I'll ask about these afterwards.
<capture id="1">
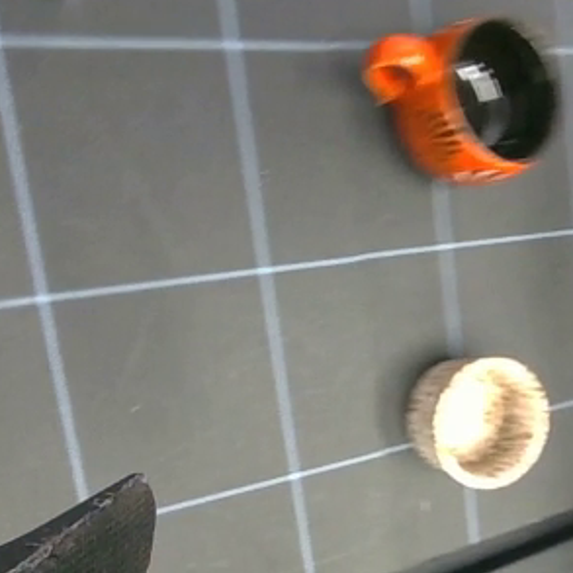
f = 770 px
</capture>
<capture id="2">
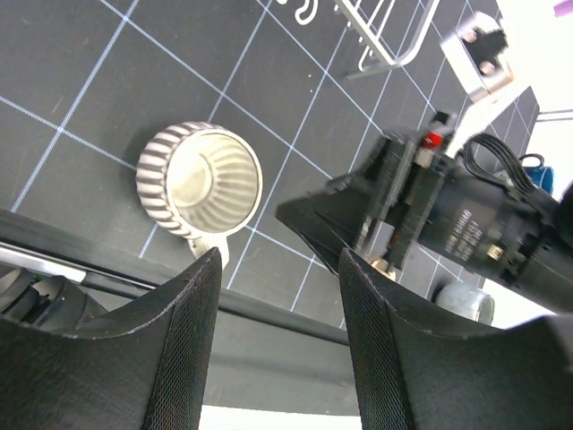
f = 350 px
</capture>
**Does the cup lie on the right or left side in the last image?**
left

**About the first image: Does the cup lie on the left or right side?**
right

